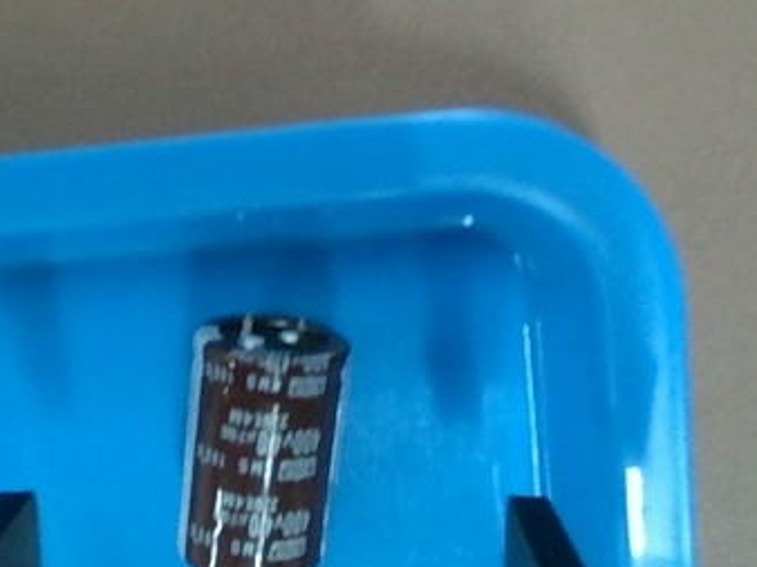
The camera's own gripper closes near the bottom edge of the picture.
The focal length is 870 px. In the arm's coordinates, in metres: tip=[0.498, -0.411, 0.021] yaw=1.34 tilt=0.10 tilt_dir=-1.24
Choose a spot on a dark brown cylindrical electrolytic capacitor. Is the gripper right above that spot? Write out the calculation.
Dark brown cylindrical electrolytic capacitor: at (267, 449)
Spot straight below the gripper: (270, 553)
Error right in the image ≈ 0.001 m
Error up in the image ≈ 0.023 m
Image right, in the arm's axes = (cos(yaw), sin(yaw)) = (cos(1.34), sin(1.34)) = (0.229, 0.973)
Image up, in the arm's axes = (-sin(yaw), cos(yaw)) = (-0.973, 0.229)
Move = error right × image right + error up × image up = 0.001 × (0.229, 0.973) + 0.023 × (-0.973, 0.229) = (-0.022, 0.006) m
New position = tip + move = (0.498, -0.411) + (-0.022, 0.006) = (0.476, -0.405) m
Distance to move = √((-0.022)² + 0.006²) = 0.023 m
Lined up (within 0.02 m)? 0.023 ≥ 0.02, so no
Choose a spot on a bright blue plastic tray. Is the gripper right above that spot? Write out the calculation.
Bright blue plastic tray: at (619, 261)
Spot straight below the gripper: (270, 553)
Error right in the image ≈ 0.061 m
Error up in the image ≈ 0.058 m
Image right, in the arm's axes = (cos(yaw), sin(yaw)) = (cos(1.34), sin(1.34)) = (0.229, 0.973)
Image up, in the arm's axes = (-sin(yaw), cos(yaw)) = (-0.973, 0.229)
Move = error right × image right + error up × image up = 0.061 × (0.229, 0.973) + 0.058 × (-0.973, 0.229) = (-0.042, 0.073) m
New position = tip + move = (0.498, -0.411) + (-0.042, 0.073) = (0.456, -0.338) m
Distance to move = √((-0.042)² + 0.073²) = 0.084 m
Lined up (within 0.02 m)? 0.084 ≥ 0.02, so no
